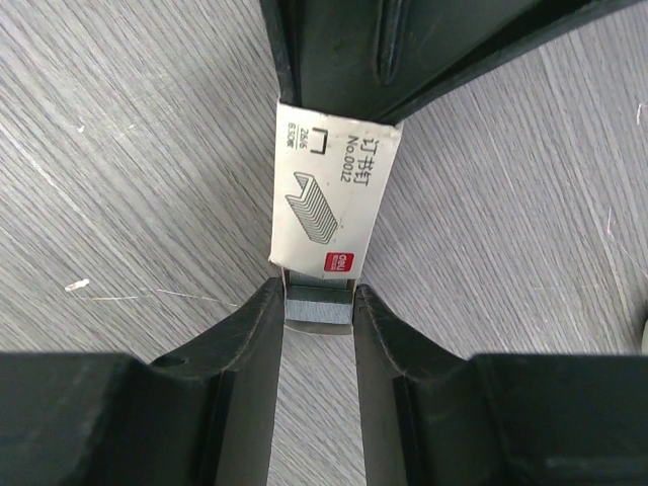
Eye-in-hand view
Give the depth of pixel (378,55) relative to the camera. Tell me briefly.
The depth is 8.2 cm.
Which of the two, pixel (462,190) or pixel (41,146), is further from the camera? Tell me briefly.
That's pixel (462,190).
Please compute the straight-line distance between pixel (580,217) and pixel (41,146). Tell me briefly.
I get 21.4 cm.
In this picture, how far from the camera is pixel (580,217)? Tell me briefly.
About 17.9 cm.
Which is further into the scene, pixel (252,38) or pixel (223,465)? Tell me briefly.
That would be pixel (252,38).
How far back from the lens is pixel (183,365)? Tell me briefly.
7.2 cm, roughly.
